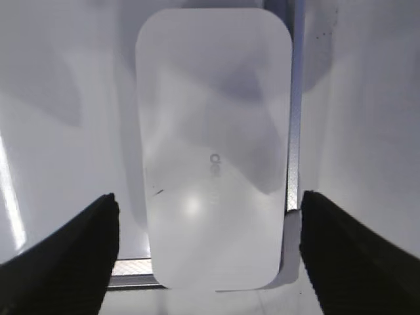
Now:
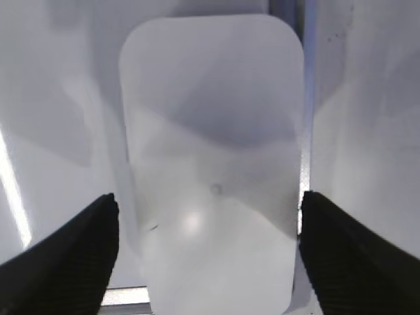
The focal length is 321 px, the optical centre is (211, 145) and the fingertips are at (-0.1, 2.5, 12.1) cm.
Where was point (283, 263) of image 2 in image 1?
[272, 235]
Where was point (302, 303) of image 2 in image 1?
[290, 279]
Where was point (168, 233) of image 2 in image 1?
[170, 198]
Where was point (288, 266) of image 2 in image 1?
[276, 237]
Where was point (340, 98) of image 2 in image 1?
[326, 89]
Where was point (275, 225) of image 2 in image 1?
[266, 195]
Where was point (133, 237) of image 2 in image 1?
[138, 206]
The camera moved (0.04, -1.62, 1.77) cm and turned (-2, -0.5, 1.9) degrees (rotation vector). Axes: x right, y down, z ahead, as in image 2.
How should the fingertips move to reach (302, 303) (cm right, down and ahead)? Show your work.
Match in image 1: (290, 279)
Lens distortion: small
Without the rotation = (290, 279) rotated by (2, 0.5, -1.9) degrees = (296, 264)
Disparity in y = 264 - 303 = -39 px
Pixels from centre = 264 - 145 = 119 px
Depth = (focal length · move down - pixels from centre · move ahead) / disparity = (321 · (-1.62) - 119 · 1.77) / (-39) = (-520.02 - 210.63) / (-39) = -730.65 / (-39) = 18.7 cm
Right of the camera = (x - centre x) · depth / focal length = (302 - 211) · 18.7 / 321 = 5.3 cm
Down from the camera = (y - centre y) · depth / focal length = (303 - 145) · 18.7 / 321 = 9.2 cm
Offset = (right, down, depth) - fingertips = (5.3, 9.2, 18.7) - (-0.1, 2.5, 12.1) = (5.4, 6.7, 6.6) cm
If I closed now, would that point be between the fingertips? no
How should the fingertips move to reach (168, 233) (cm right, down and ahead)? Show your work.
Match in image 1: (170, 198)
Lens distortion: small
Without the rotation = (170, 198) rotated by (2, 0.5, -1.9) degrees = (175, 188)
Disparity in y = 188 - 233 = -45 px
Pixels from centre = 188 - 145 = 43 px
Depth = (focal length · move down - pixels from centre · move ahead) / disparity = (321 · (-1.62) - 43 · 1.77) / (-45) = (-520.02 - 76.11) / (-45) = -596.13 / (-45) = 13.2 cm
Right of the camera = (x - centre x) · depth / focal length = (168 - 211) · 13.2 / 321 = -1.8 cm
Down from the camera = (y - centre y) · depth / focal length = (233 - 145) · 13.2 / 321 = 3.6 cm
Offset = (right, down, depth) - fingertips = (-1.8, 3.6, 13.2) - (-0.1, 2.5, 12.1) = (-1.7, 1.1, 1.1) cm
If I closed now, would that point be between the fingertips? maybe
